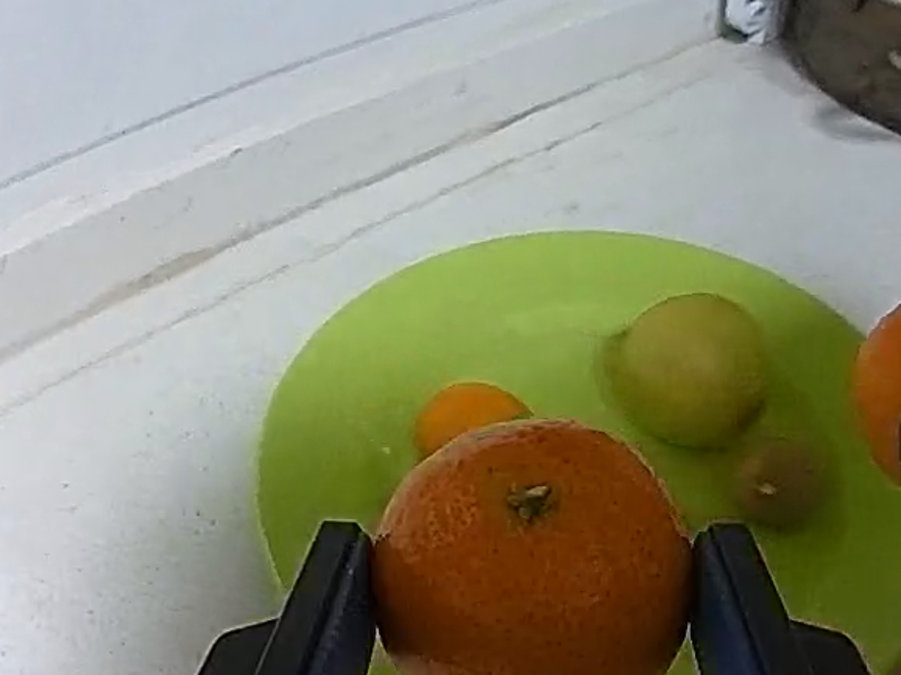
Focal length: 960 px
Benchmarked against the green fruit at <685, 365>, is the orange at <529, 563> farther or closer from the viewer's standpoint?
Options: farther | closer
closer

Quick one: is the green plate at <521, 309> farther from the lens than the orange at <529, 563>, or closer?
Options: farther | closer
farther

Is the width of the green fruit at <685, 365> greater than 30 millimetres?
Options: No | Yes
Yes

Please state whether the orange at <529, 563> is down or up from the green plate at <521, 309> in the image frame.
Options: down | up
down

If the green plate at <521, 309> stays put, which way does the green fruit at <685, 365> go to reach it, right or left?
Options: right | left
left

